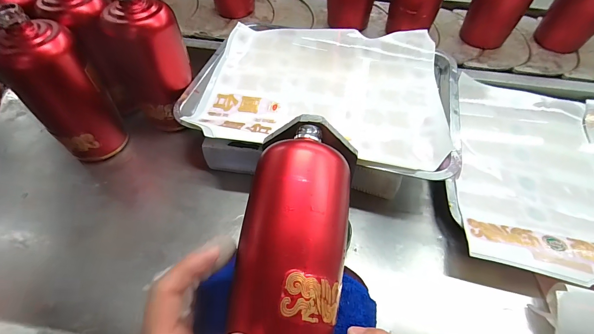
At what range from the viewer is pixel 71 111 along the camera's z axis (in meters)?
0.387

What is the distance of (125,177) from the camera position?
42.2 cm

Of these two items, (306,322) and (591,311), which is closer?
(306,322)

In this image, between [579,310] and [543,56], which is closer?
[579,310]

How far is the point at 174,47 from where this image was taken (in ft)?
1.308

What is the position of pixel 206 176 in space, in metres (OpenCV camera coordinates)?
(-0.121, 0.012, 0.430)

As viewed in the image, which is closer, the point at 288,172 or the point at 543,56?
the point at 288,172

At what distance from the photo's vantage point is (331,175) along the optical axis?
27.1cm

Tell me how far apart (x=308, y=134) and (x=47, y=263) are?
0.511m

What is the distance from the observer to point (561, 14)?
21.19 inches

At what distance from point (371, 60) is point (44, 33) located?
40.8 cm

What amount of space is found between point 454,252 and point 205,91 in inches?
14.53

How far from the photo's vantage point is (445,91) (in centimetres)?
44.4

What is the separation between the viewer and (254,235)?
24.6 cm

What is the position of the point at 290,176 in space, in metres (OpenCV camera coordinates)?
(-0.006, 0.008, 0.262)

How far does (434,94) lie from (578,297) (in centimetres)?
27.4

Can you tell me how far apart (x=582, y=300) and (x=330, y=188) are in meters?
0.263

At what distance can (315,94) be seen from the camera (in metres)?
0.451

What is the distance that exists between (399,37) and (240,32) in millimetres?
250

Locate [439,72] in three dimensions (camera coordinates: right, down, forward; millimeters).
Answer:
(212, -141, 478)

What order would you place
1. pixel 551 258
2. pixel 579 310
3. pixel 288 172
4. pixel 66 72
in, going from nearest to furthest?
pixel 288 172, pixel 579 310, pixel 551 258, pixel 66 72

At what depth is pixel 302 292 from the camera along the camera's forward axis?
0.215 metres

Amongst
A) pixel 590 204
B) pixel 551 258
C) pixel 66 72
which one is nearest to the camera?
pixel 551 258
